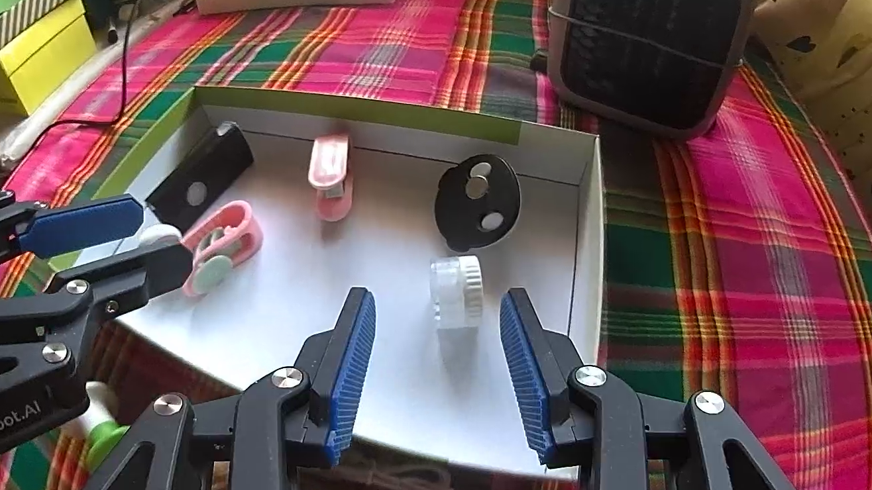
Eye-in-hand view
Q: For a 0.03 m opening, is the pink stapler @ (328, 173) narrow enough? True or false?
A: True
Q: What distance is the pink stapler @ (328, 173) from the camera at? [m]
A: Around 0.180 m.
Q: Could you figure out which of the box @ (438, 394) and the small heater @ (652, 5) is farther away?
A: The small heater lies farther out.
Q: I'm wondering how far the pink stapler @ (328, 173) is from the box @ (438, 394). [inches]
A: Close to 4.2 in.
